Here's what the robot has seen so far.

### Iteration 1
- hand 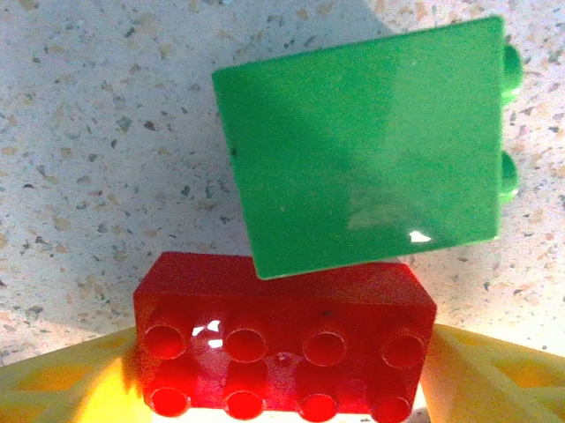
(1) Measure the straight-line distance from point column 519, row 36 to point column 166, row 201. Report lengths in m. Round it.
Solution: 0.09 m.

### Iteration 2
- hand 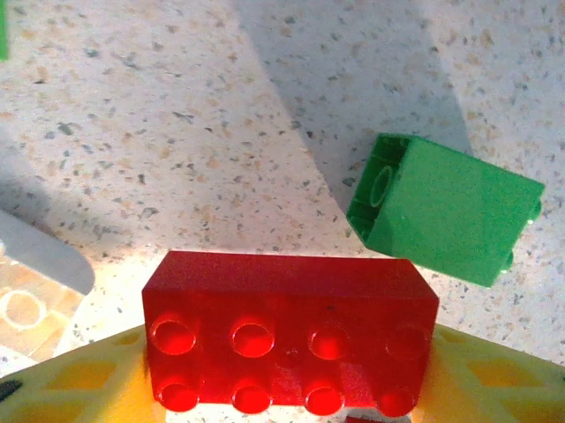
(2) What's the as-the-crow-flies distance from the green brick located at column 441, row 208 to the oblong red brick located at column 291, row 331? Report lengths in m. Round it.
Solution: 0.05 m.
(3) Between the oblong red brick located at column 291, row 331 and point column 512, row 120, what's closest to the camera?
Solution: The oblong red brick located at column 291, row 331.
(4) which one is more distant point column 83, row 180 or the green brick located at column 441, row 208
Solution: Point column 83, row 180.
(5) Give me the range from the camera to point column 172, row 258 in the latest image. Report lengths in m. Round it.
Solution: 0.09 m.

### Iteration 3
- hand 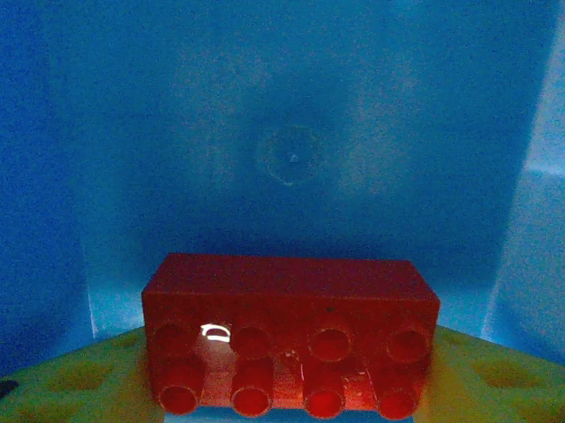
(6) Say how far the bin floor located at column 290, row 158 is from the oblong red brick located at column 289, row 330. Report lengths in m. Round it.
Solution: 0.04 m.

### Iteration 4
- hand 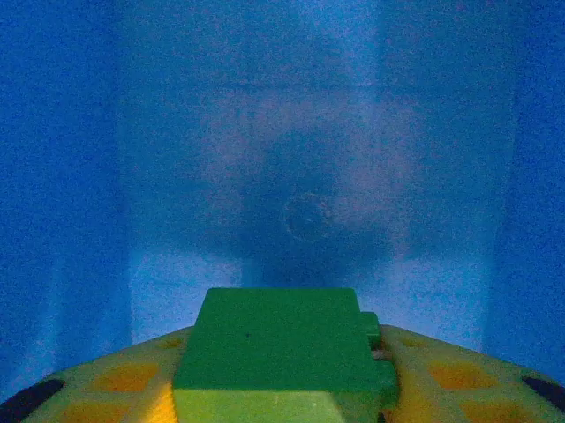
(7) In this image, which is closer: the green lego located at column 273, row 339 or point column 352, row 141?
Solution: The green lego located at column 273, row 339.
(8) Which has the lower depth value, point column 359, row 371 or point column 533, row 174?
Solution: Point column 359, row 371.
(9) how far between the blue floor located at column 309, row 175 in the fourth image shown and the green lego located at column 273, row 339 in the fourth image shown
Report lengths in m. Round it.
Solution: 0.06 m.
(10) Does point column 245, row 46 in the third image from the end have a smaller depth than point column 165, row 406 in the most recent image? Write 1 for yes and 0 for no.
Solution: 0

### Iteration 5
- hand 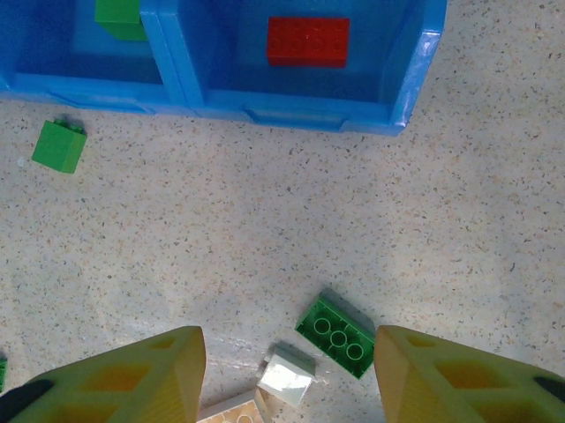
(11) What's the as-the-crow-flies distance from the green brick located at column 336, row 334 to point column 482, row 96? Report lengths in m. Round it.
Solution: 0.23 m.
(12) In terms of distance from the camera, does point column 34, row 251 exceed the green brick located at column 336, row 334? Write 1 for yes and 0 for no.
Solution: 1

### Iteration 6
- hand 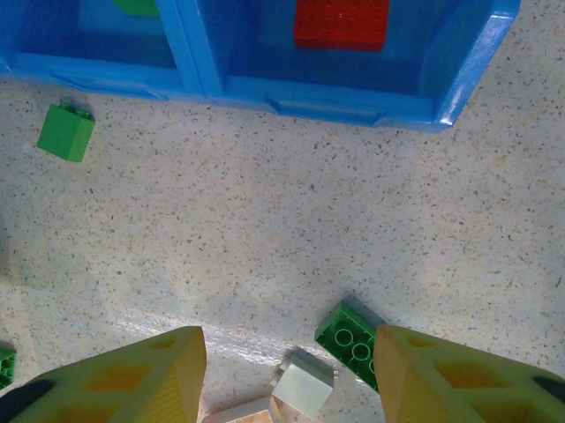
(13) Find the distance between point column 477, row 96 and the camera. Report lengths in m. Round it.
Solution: 0.25 m.
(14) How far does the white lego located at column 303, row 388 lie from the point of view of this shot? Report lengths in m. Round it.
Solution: 0.26 m.
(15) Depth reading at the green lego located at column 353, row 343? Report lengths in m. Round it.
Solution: 0.26 m.
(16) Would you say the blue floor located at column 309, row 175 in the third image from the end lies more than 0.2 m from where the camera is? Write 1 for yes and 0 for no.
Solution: 0
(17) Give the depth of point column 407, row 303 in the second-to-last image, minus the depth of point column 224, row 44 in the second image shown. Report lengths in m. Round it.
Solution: 0.18 m.
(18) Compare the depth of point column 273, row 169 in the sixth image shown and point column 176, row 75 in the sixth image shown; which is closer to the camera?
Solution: Point column 176, row 75 in the sixth image shown.
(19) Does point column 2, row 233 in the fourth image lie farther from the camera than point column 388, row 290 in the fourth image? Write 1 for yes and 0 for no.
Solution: 0
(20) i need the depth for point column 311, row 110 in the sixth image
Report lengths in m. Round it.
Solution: 0.22 m.
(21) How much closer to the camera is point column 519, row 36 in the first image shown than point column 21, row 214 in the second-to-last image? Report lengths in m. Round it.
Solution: 0.25 m.
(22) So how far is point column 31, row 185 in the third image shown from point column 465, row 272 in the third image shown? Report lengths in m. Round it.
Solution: 0.12 m.
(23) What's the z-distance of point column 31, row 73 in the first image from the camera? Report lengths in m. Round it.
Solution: 0.07 m.
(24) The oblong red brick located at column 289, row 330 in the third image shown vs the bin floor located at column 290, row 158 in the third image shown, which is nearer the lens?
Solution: The oblong red brick.
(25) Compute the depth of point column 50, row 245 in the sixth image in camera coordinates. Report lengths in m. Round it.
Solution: 0.30 m.
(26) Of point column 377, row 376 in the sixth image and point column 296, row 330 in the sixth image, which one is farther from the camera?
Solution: Point column 296, row 330 in the sixth image.
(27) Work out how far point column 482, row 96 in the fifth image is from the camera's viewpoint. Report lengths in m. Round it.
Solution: 0.28 m.
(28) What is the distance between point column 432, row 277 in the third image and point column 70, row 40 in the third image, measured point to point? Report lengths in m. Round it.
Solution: 0.12 m.
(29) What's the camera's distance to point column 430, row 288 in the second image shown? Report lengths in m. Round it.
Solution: 0.08 m.
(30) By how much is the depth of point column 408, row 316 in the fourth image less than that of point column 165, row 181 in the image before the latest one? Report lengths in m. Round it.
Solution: 0.19 m.
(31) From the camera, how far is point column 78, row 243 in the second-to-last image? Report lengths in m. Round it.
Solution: 0.32 m.
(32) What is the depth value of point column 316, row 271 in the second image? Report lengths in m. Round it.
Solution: 0.08 m.
